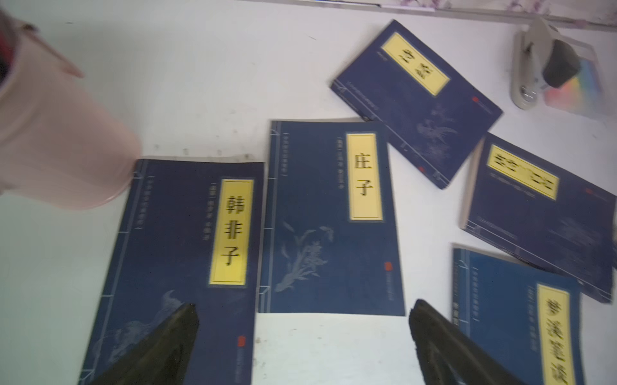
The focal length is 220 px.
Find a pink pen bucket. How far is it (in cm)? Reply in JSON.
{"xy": [69, 153], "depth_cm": 15.9}
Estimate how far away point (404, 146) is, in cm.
27.0
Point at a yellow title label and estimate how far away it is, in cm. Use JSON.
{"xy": [401, 51], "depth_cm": 30.5}
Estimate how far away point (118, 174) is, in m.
0.21
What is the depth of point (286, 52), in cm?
29.8
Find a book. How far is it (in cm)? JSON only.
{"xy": [401, 87], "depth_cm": 29.1}
